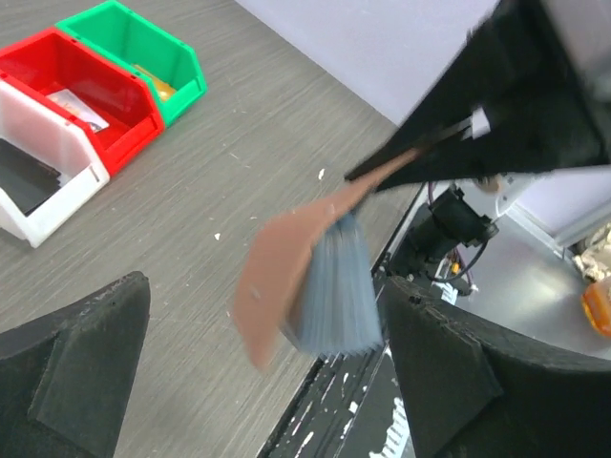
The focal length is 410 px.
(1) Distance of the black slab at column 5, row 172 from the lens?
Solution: about 440 millimeters
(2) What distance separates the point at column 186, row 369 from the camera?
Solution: about 416 millimeters
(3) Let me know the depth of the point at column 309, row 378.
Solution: about 477 millimeters
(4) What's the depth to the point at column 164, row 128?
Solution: about 552 millimeters
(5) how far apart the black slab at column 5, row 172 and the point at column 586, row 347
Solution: about 910 millimeters
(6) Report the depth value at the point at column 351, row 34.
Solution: about 847 millimeters
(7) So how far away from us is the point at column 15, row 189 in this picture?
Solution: about 434 millimeters
